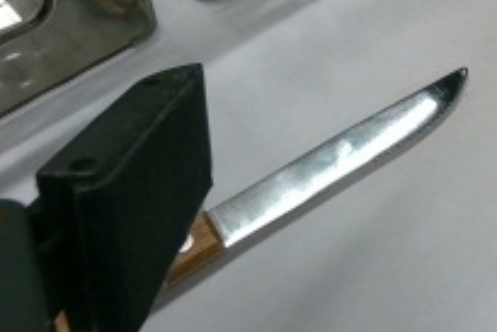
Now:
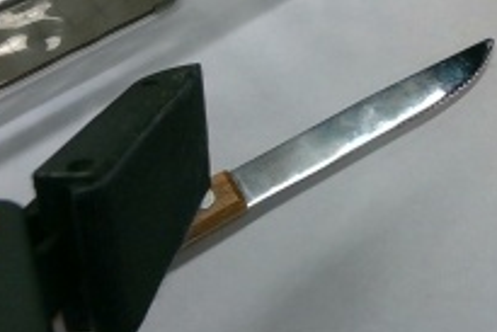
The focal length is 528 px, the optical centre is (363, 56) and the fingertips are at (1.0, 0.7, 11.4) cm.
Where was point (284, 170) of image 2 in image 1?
[262, 209]
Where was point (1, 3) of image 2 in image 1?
out of view
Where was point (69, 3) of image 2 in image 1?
[46, 41]
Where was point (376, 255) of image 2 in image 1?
[354, 292]
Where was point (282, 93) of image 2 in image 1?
[259, 128]
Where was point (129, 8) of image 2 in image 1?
[106, 43]
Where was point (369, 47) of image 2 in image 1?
[347, 77]
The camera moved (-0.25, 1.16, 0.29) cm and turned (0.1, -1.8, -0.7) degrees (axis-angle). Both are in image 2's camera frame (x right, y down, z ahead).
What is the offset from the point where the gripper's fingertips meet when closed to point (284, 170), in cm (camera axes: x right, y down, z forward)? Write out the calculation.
Match in image 1: (262, 209)
Lens distortion: small
Corrected for the turn = (262, 209) rotated by (-0.1, 1.8, 0.7) degrees = (277, 208)
Shift in y = 208 - 170 = 38 px
Pixels from centre = 208 - 56 = 152 px
Depth = (focal length * move down - pixels from centre * move ahead) / shift = (528 * 1.16 - 152 * 0.29) / 38 = (612.48 - 44.08) / 38 = 568.4 / 38 = 15.0 cm
Right of the camera = (x - centre x) * depth / focal length = (284 - 363) * 15.0 / 528 = -2.2 cm
Down from the camera = (y - centre y) * depth / focal length = (170 - 56) * 15.0 / 528 = 3.2 cm
Offset = (right, down, depth) - fingertips = (-2.2, 3.2, 15.0) - (1.0, 0.7, 11.4) = (-3.2, 2.5, 3.6) cm
If I closed now, would that point be between the fingertips? no
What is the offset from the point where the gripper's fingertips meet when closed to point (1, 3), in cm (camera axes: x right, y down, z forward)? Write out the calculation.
Match in image 1: out of view, so can't triangulate
Depth by eye ~ 15.0 cm
Right of the camera = (x - centre x) * depth / focal length = (1 - 363) * 15.0 / 528 = -10.3 cm
Down from the camera = (y - centre y) * depth / focal length = (3 - 56) * 15.0 / 528 = -1.5 cm
Offset = (right, down, depth) - fingertips = (-10.3, -1.5, 15.0) - (1.0, 0.7, 11.4) = (-11.3, -2.2, 3.6) cm
If I closed now, would that point be between the fingertips? no
